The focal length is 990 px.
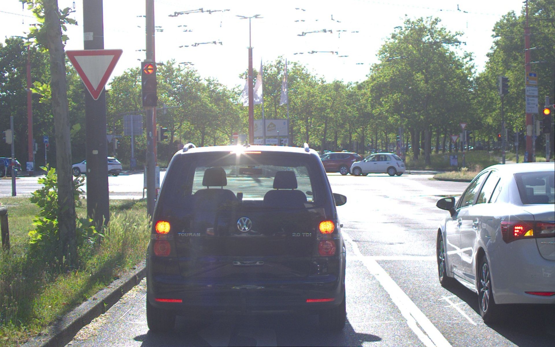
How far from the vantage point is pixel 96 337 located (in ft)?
27.6

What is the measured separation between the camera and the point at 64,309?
9086 millimetres

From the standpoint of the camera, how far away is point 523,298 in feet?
27.2

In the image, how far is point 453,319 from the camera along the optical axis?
9.31m

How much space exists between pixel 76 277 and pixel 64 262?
66 cm

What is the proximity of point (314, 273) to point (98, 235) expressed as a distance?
5412 mm

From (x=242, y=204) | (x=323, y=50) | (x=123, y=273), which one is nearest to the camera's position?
(x=242, y=204)

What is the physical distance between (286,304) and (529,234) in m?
2.15

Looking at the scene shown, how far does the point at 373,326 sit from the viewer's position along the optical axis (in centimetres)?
913

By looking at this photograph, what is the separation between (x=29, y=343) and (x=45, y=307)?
1.47 metres

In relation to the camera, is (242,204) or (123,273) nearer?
(242,204)

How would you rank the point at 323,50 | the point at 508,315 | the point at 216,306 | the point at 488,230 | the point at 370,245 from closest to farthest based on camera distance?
the point at 216,306 → the point at 508,315 → the point at 488,230 → the point at 370,245 → the point at 323,50

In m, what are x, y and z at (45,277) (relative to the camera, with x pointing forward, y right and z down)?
(10.60, -2.46, 1.14)

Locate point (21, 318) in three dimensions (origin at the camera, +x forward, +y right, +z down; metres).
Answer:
(8.14, -2.09, 1.21)

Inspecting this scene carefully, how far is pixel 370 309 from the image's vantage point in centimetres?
998

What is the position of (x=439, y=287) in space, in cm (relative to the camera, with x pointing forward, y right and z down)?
(1180, 195, 139)

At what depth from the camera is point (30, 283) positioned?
31.4 feet

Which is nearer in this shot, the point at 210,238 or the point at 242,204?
the point at 210,238

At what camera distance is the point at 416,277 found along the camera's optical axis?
41.6 ft

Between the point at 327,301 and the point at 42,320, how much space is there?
2.42 meters

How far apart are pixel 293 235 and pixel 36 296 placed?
109 inches

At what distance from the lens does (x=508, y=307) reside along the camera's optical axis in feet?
28.1

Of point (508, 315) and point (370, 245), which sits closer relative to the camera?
point (508, 315)
